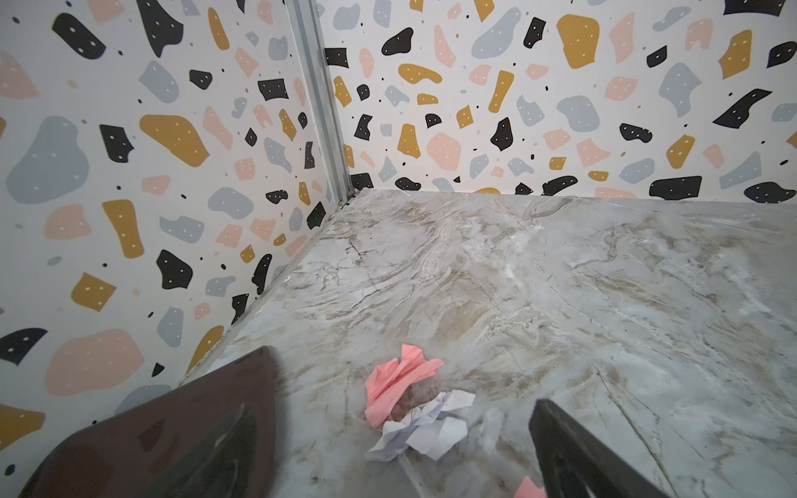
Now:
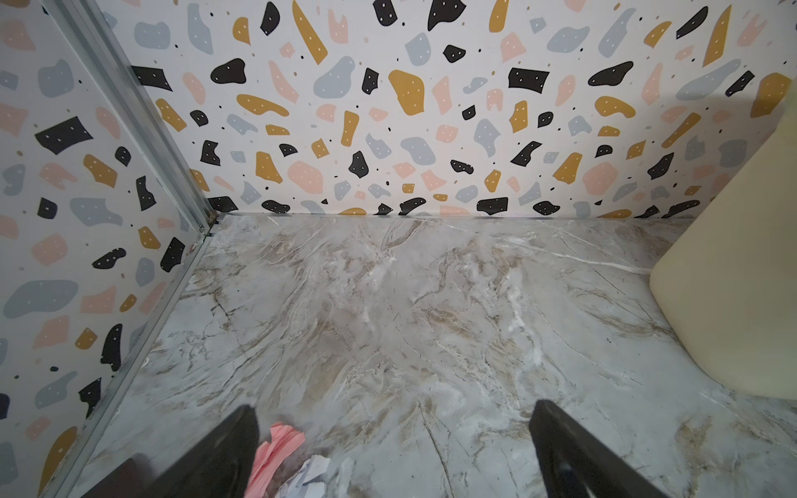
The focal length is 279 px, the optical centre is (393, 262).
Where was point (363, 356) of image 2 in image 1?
[509, 308]
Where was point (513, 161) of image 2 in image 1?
[718, 121]
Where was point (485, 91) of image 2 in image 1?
[686, 24]
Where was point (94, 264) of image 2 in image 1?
[266, 194]
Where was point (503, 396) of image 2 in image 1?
[754, 392]
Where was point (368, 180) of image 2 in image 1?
[510, 153]
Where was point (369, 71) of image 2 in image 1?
[535, 21]
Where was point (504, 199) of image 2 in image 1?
[696, 179]
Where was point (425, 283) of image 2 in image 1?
[587, 251]
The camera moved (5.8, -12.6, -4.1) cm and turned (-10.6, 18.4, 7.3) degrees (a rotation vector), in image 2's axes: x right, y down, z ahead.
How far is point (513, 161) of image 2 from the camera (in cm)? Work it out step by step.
Match in image 1: (718, 121)
Lens distortion: small
With the camera's turn undone = (718, 121) rotated by (10.6, -18.4, -7.3) degrees = (564, 66)
Shift in y = 66 - 161 = -95 px
Pixels from centre = 66 - 262 = -196 px
Depth = (focal length · move down - pixels from centre · move ahead) / shift = (279 · (-12.6) - (-196) · (-4.1)) / (-95) = (-3515.4 - 803.6) / (-95) = -4319 / (-95) = 45.5 cm
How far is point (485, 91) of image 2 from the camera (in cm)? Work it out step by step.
Match in image 1: (686, 24)
Lens distortion: small, but non-square pixels can throw off triangulation
Estimated depth ≈ 38.2 cm
